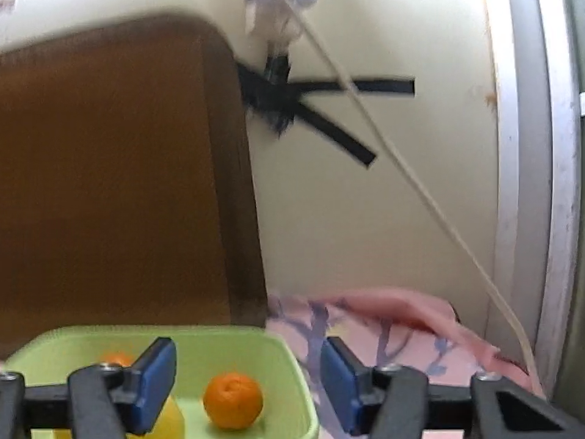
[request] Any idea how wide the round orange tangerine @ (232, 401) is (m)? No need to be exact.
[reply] That'd be about 0.04 meters.
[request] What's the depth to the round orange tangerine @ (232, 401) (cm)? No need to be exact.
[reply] Depth: 28 centimeters.
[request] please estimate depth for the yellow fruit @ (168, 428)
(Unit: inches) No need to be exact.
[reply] 8 inches or so.
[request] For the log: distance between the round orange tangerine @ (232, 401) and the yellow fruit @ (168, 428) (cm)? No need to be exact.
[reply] About 7 centimeters, straight-line.
